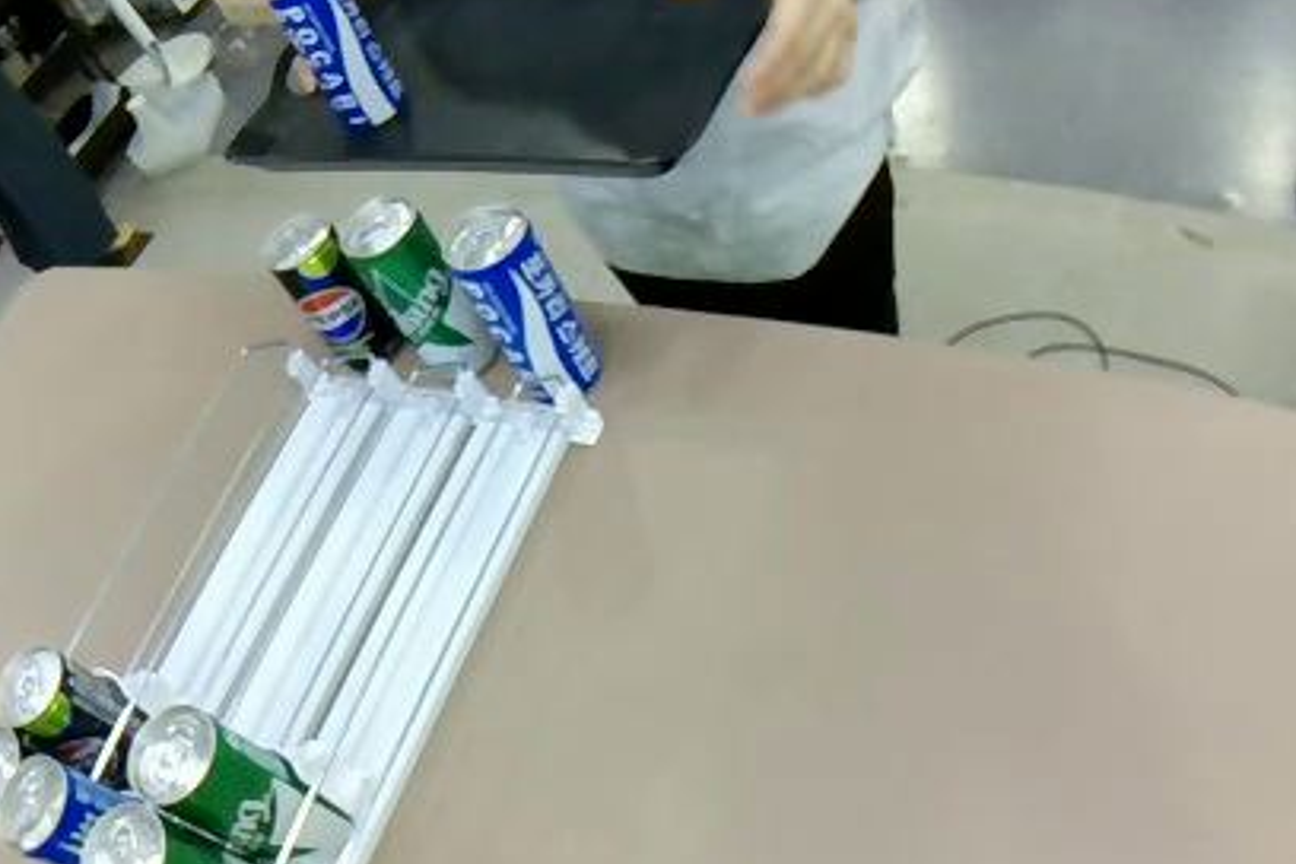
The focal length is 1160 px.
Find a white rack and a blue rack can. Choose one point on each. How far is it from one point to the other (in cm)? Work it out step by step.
White rack: at (331, 598), depth ≈ 71.3 cm
Blue rack can: at (500, 265), depth ≈ 62.3 cm
Offset across the image ≈ 21.4 cm
Depth offset = 71.3 - 62.3 = 9.0 cm
Distance = √(offset across the image² + depth offset²) = √(21.4² + 9.0²) = 23.2 cm
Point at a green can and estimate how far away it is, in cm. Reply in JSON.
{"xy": [395, 249], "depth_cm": 65.9}
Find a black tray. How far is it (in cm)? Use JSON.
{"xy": [547, 52], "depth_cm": 67.5}
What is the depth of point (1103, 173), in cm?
172.9
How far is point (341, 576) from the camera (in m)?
0.718
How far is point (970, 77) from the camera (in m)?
1.932
